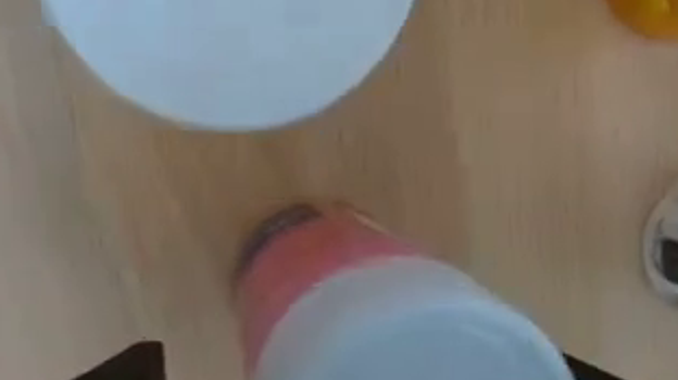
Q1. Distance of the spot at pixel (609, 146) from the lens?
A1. Around 174mm.

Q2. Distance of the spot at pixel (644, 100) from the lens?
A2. Around 173mm.

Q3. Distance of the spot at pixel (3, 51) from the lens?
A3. Around 156mm.

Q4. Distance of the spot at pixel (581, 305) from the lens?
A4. Around 180mm.

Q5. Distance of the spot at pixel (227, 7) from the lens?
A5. Around 85mm.

